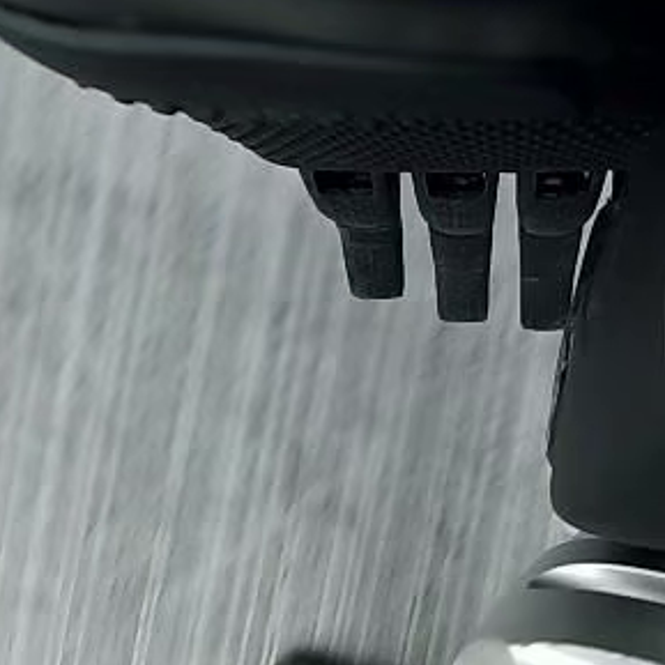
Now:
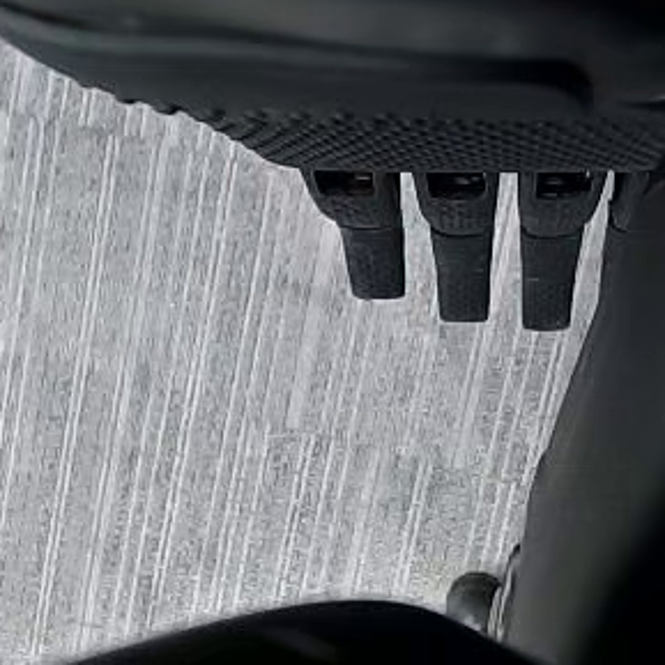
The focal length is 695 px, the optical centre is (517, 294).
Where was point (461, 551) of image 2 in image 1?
hidden
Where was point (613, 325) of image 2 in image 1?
on the gripper
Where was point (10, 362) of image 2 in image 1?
[137, 215]
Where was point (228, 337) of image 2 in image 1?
hidden
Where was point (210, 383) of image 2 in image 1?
hidden
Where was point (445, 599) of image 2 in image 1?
hidden
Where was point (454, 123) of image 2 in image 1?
on the gripper
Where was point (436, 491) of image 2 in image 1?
hidden
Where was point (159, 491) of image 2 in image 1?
[304, 351]
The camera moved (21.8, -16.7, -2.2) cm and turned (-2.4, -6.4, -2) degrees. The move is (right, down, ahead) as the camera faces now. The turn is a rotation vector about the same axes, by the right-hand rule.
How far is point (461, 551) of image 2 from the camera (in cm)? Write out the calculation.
Match in image 1: hidden, so can't triangulate
Depth ≈ 62.7 cm
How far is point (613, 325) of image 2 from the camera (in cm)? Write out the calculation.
Match in image 1: it moves with the camera, so can't triangulate
Depth ≈ 7.3 cm
